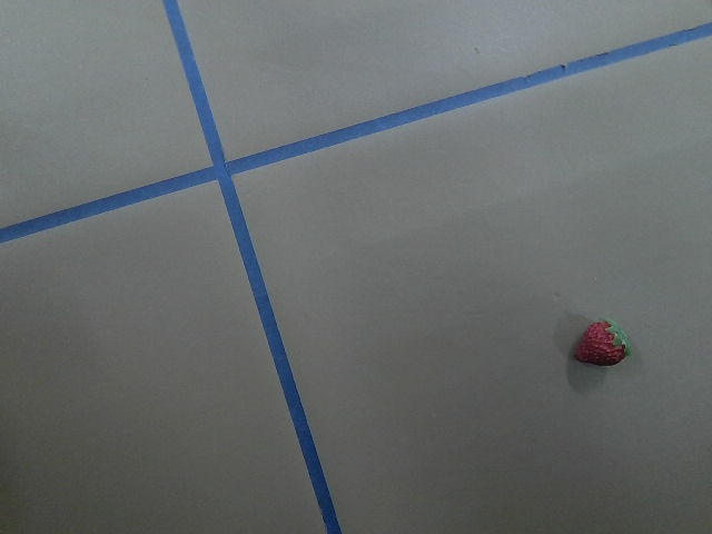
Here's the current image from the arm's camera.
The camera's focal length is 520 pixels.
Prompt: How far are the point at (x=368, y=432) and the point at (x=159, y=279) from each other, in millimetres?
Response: Close to 184 mm.

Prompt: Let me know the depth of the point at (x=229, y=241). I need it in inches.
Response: 14.6 in, roughly.

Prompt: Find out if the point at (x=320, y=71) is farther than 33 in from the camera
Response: No.

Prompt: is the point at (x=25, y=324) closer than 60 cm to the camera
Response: Yes.

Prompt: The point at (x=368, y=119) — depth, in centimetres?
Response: Around 38.0 cm.

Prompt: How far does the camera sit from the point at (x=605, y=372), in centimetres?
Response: Roughly 38.3 cm.

